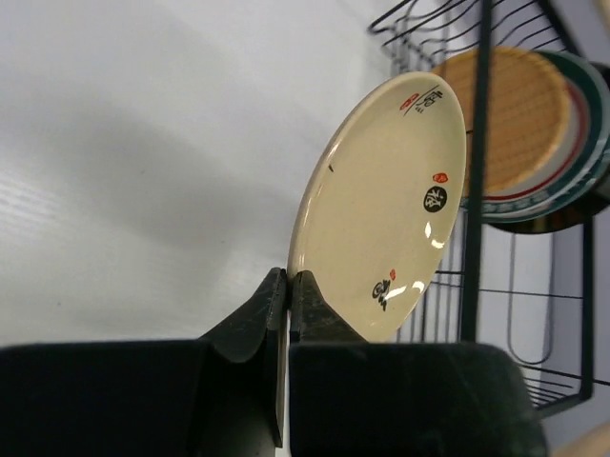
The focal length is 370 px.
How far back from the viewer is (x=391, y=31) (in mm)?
457

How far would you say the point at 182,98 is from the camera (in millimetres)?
286

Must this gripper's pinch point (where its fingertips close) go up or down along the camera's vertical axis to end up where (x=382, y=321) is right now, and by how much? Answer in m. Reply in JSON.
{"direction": "down", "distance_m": 0.036}

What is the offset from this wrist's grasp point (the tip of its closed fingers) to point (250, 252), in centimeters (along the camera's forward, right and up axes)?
(17.1, -4.4, 0.0)

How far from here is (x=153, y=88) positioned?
272 mm

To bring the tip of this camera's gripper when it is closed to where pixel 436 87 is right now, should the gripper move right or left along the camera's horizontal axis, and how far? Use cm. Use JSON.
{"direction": "right", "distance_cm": 6.7}

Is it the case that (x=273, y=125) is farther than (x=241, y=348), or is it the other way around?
(x=273, y=125)

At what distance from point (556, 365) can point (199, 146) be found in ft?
2.485

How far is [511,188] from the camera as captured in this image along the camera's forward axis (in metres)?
0.419

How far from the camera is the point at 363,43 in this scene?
424 millimetres

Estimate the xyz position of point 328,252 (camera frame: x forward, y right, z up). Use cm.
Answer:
(17.9, 1.0, -0.9)

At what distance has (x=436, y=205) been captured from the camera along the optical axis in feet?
0.745

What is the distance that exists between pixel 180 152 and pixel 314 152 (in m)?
0.136

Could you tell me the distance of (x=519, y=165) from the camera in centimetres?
38.4

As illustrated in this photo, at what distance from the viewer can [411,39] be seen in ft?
1.590

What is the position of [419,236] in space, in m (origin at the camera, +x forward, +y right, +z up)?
(0.230, 0.069, -0.002)

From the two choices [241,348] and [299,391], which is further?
[241,348]

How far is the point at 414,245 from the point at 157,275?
0.180 metres

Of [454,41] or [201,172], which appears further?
[454,41]

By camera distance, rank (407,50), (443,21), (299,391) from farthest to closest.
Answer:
(443,21) → (407,50) → (299,391)

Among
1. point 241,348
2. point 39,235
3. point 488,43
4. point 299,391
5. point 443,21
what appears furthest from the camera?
point 443,21

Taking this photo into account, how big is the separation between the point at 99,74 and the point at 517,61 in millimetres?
408

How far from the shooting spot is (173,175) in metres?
0.279

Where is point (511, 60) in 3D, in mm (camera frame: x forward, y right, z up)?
(406, 224, 191)

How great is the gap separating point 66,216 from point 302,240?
0.180m

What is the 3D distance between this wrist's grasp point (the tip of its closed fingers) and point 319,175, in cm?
4.0

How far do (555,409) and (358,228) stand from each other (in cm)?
38.7
